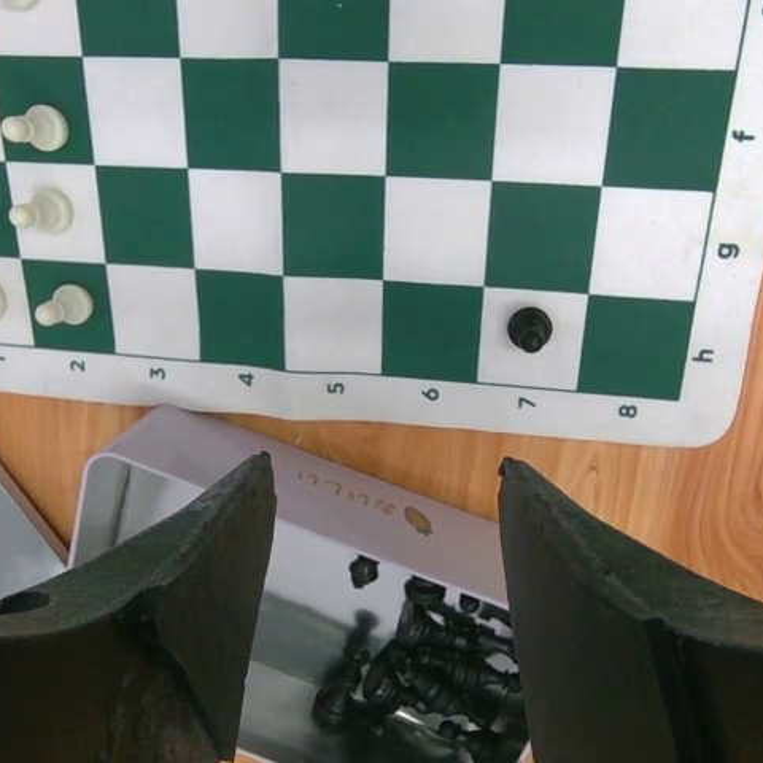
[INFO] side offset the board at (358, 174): left by 0.011 meters
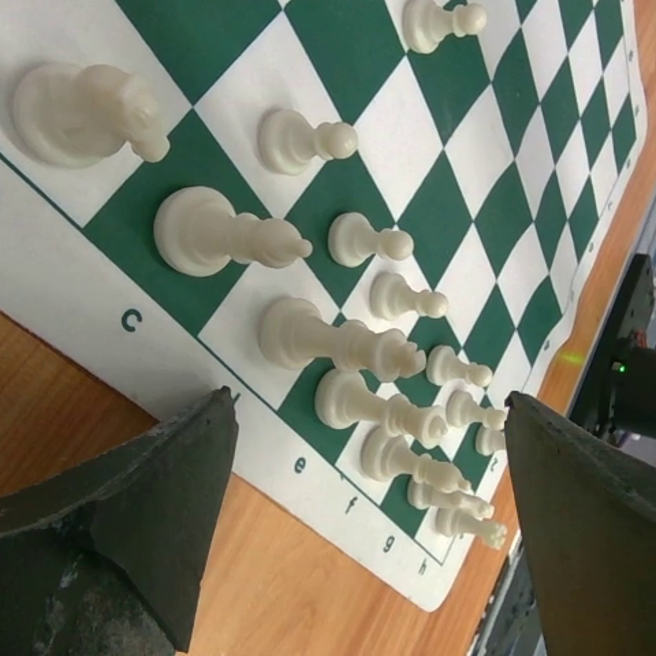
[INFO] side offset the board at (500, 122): right by 0.053 meters
